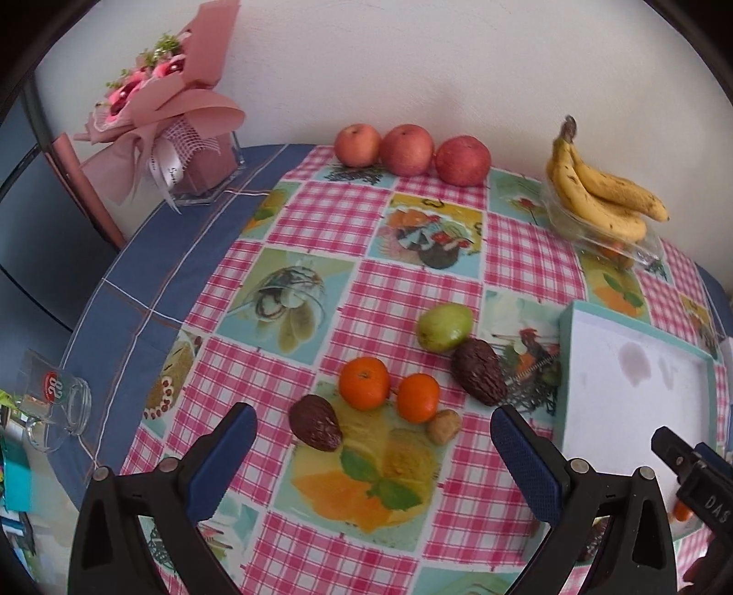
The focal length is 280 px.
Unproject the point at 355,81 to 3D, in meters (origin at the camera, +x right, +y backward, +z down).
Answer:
(-0.024, -0.315, -0.371)

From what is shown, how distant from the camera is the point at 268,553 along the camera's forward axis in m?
0.154

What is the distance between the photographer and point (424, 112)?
33.6cm

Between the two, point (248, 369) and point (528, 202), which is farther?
point (528, 202)

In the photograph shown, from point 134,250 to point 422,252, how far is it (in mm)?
461

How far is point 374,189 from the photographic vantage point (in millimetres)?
338

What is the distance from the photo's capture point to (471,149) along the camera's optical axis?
0.971 ft

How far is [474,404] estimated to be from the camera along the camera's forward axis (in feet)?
0.685

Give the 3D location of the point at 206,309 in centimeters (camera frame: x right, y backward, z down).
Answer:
(-18.0, -26.9, -1.4)

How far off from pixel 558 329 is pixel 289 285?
272 millimetres

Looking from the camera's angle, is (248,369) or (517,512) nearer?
(517,512)

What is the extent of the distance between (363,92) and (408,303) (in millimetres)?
350

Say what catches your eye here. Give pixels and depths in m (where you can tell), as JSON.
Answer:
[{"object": "glass mug", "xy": [57, 403]}, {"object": "green fruit", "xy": [444, 326], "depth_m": 0.205}, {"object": "small dark brown fruit", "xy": [315, 423], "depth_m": 0.185}, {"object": "larger dark brown fruit", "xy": [479, 375], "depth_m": 0.194}, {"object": "pink bouquet", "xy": [160, 114]}, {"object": "little tan nut-like fruit", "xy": [443, 425], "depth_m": 0.184}]

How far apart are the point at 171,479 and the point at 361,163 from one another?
412 mm

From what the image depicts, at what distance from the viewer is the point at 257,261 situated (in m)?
0.294

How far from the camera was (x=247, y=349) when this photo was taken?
0.798ft

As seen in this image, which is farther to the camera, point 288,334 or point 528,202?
point 528,202

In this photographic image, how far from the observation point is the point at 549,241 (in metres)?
0.288
